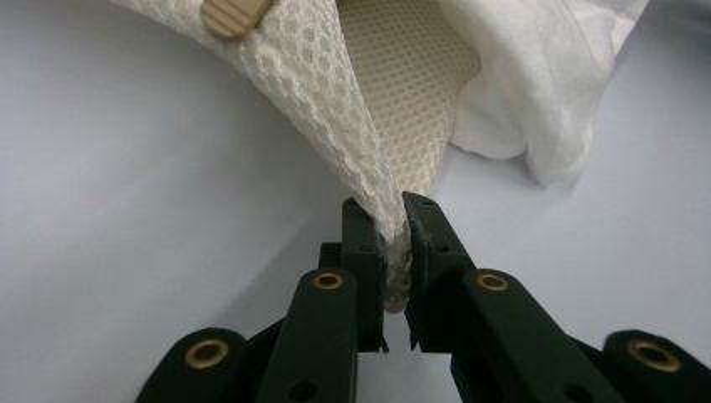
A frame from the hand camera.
[INFO] the spot at pixel (294,36) depth from viewpoint: 77 millimetres.
[INFO] camera depth of the spot at pixel (686,204): 187 millimetres.
[INFO] depth at the spot at pixel (500,227): 166 millimetres.
[INFO] est. distance the spot at pixel (500,227) to the spot at pixel (488,20): 88 millimetres.
[INFO] distance camera to the spot at pixel (297,294): 67 millimetres.
[INFO] the spot at pixel (138,293) to the spot at pixel (339,93) straight line: 109 millimetres.
